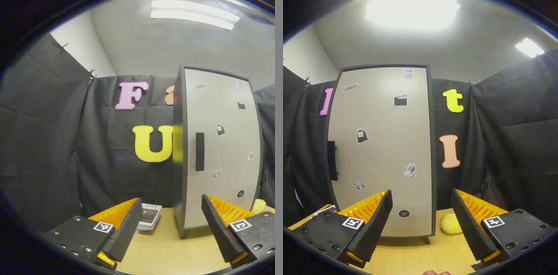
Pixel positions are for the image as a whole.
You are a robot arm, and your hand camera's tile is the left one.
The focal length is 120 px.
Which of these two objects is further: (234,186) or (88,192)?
(88,192)

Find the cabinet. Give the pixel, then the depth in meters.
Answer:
[217,153], 0.394 meters

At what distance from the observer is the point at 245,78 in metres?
0.39

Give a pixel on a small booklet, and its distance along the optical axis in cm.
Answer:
(150,216), 57.9 cm

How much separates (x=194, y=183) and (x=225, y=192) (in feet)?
0.55

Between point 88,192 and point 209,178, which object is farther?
point 88,192

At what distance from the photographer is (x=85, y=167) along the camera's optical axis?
0.95 metres

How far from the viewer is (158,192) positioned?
0.88m

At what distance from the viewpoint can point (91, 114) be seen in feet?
3.37

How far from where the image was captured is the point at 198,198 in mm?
386

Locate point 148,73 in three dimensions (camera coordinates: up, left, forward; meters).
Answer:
(1.575, -0.151, 2.310)

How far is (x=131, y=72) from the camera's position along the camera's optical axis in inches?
94.07

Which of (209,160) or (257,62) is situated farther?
(257,62)

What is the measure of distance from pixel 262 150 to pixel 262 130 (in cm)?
61.5

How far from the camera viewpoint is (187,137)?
0.42 metres

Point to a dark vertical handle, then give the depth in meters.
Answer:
(199,151), 0.385 meters

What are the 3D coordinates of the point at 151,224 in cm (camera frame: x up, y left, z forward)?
(-51.4, -3.0, 48.7)

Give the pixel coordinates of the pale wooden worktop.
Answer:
(171, 252)

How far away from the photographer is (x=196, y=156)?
38.8 cm

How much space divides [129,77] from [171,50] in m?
1.22

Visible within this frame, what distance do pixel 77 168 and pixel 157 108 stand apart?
0.91m
